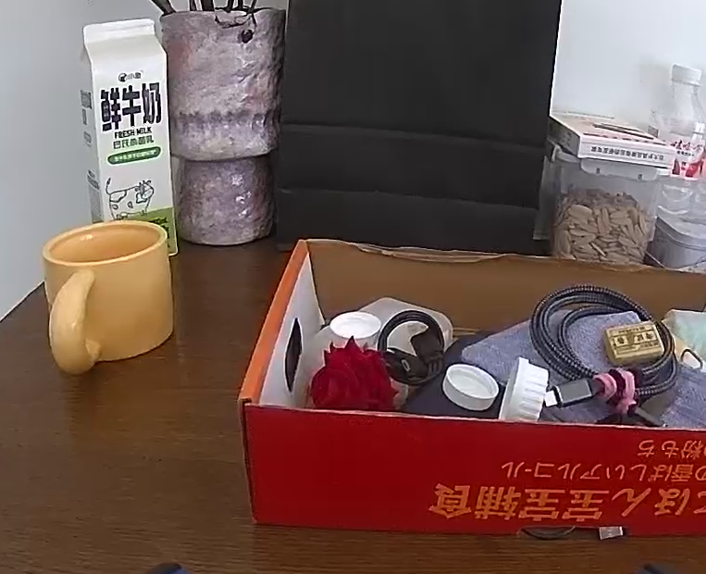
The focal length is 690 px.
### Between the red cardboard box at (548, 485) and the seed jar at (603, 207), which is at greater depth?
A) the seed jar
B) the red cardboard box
A)

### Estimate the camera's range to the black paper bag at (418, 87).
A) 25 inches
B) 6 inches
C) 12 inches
A)

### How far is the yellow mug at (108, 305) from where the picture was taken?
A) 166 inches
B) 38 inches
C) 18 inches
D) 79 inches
C)

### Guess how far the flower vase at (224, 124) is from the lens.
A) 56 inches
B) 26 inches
B)

